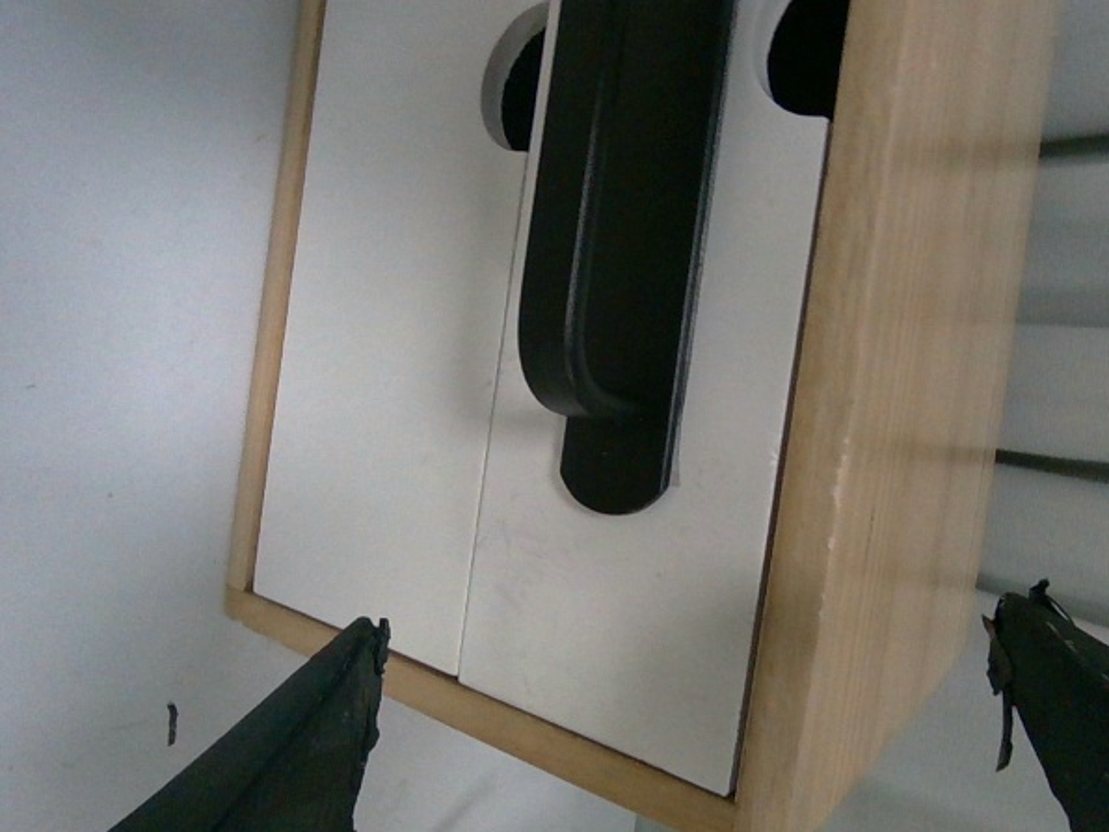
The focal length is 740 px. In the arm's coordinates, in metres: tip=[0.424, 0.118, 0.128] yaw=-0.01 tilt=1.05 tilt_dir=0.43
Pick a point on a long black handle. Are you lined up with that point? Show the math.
Long black handle: pixel (614, 250)
Going straight down, the gripper lands at: (7, 466)
Gap right in the picture ~ 0.047 m
Gap up in the picture ~ 0.056 m
Picture right, in the arm's axes = (cos(yaw), sin(yaw)) = (cos(-0.01), sin(-0.01)) = (1.000, -0.010)
Picture up, in the arm's axes = (-sin(yaw), cos(yaw)) = (0.010, 1.000)
Move = gap right * picture right + gap up * picture up = 0.047 * (1.000, -0.010) + 0.056 * (0.010, 1.000) = (0.048, 0.056) m
Target = tip + move = (0.424, 0.118) + (0.048, 0.056) = (0.472, 0.174) m
Distance to move = sqrt(0.048**2 + 0.056**2) = 0.074 m
Lined up (within 0.02 m)? 0.074 >= 0.02, so no
